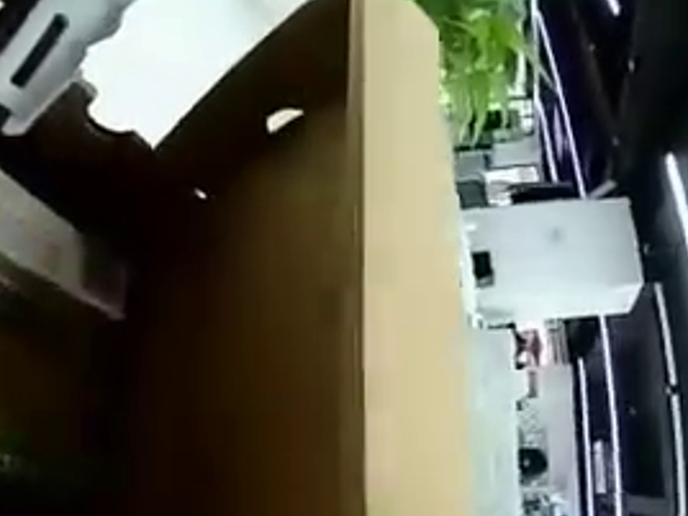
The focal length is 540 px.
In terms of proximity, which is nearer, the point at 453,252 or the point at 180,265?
the point at 453,252

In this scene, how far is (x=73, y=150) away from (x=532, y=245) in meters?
5.24

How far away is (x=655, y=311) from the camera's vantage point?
4.49m

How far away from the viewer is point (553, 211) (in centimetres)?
512.0

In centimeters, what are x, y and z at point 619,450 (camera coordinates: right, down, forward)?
(281.1, 190.5, 475.2)

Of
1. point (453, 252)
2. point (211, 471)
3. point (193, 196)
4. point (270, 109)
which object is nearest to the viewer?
point (453, 252)

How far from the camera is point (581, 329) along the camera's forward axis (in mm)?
5279

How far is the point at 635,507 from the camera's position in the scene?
4524 millimetres

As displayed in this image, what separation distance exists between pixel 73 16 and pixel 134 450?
179mm

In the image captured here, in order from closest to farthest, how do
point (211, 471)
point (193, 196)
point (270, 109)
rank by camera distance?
point (211, 471), point (270, 109), point (193, 196)

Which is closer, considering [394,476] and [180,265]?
[394,476]

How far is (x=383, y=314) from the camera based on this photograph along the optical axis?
0.11m

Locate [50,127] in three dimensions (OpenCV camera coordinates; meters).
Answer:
(-0.126, -0.060, 0.204)

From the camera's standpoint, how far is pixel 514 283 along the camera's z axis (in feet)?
16.48

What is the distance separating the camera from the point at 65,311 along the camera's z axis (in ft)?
0.69

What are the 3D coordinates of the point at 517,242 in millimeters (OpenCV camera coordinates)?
(1686, -177, 5128)

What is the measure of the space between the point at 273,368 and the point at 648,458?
562.5 cm

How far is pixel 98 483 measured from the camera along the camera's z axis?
20.4cm

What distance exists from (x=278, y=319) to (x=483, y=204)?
18.445 feet

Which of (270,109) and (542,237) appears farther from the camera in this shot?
(542,237)

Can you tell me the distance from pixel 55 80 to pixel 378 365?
13.3 centimetres

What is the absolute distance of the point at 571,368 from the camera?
5.22 meters

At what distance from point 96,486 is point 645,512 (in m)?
5.72
